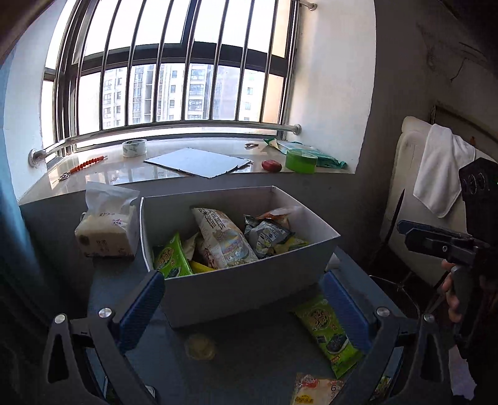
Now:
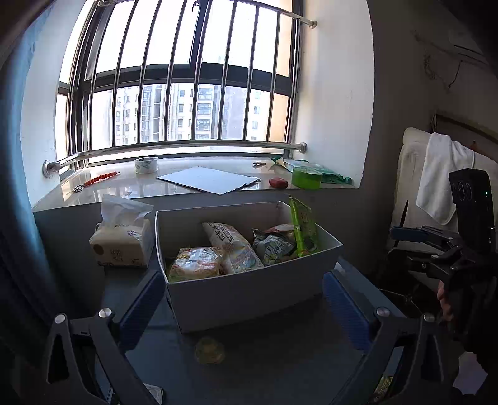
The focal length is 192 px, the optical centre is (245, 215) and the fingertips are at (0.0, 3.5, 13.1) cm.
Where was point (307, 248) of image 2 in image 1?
[303, 238]
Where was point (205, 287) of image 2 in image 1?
[198, 282]
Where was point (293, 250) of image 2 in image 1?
[287, 238]
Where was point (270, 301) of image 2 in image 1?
[263, 293]
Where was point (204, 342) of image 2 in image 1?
[195, 338]
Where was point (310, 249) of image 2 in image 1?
[305, 239]
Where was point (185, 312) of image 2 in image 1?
[176, 307]
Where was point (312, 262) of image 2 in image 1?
[308, 253]
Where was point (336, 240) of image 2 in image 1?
[332, 229]
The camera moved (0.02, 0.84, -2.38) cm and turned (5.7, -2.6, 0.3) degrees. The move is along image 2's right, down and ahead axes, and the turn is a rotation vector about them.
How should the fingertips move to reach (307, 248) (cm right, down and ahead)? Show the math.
Same point in image 1: (303, 238)
Lens distortion: too large to triangulate
Estimated depth ≈ 31.2 cm
Right of the camera ≈ 10.7 cm
Down from the camera ≈ 5.6 cm
From the fingertips = (right, down, depth) − fingertips = (10.7, 5.6, 31.2) − (0.0, 3.5, 13.1) = (10.7, 2.1, 18.1) cm
Between the fingers? no
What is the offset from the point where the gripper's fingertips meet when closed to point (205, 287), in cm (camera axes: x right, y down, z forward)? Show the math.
Same point in image 1: (198, 282)
Lens distortion: small
Without the rotation = (198, 282) rotated by (-5.7, 2.6, -0.3) degrees = (206, 304)
Disparity in y = 304 − 287 = 17 px
Pixels from centre = 304 − 215 = 89 px
Depth = (focal length × move down − pixels from centre × move ahead) / disparity = (192 × 0.84 − 89 × (-2.38)) / 17 = (161.28 − (-211.82)) / 17 = 373.1 / 17 = 21.9 cm
Right of the camera ≈ -4.9 cm
Down from the camera ≈ 8.7 cm
From the fingertips = (right, down, depth) − fingertips = (-4.9, 8.7, 21.9) − (0.0, 3.5, 13.1) = (-4.9, 5.2, 8.8) cm
Between the fingers? no
